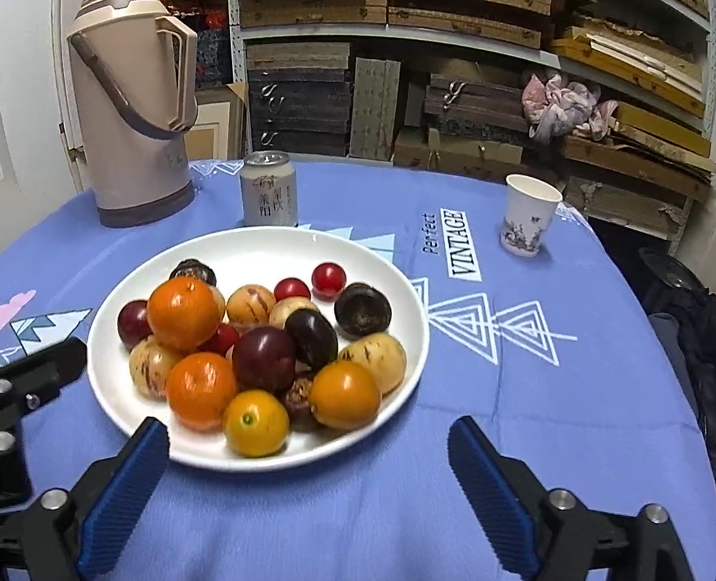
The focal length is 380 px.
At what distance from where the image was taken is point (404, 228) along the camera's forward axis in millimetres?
462

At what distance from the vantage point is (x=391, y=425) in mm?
237

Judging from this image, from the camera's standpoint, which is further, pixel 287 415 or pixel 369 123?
pixel 369 123

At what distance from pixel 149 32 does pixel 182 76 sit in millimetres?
81

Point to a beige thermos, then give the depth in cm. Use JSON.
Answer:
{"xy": [135, 100], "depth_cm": 37.0}

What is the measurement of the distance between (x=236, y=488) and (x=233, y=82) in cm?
151.8

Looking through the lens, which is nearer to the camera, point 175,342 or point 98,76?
point 175,342

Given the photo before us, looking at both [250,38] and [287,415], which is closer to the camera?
[287,415]

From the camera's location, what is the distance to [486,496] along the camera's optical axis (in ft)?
0.28

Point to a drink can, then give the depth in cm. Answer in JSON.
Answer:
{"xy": [269, 188], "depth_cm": 39.7}

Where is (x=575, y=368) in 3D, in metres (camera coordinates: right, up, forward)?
(0.193, -0.063, 0.286)

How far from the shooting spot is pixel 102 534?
5.4cm

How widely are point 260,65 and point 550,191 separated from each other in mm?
1226

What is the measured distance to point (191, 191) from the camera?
1.719 ft

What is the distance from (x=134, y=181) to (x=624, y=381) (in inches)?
23.87

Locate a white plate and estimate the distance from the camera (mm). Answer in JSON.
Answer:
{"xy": [398, 297], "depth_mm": 306}

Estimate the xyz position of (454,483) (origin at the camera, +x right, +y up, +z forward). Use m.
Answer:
(0.062, -0.115, 0.203)

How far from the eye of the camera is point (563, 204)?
56.9 centimetres

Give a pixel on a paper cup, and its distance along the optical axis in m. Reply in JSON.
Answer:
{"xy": [528, 214], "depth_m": 0.401}

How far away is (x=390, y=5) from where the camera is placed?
101.2 cm

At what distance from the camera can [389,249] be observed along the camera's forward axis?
0.42 meters
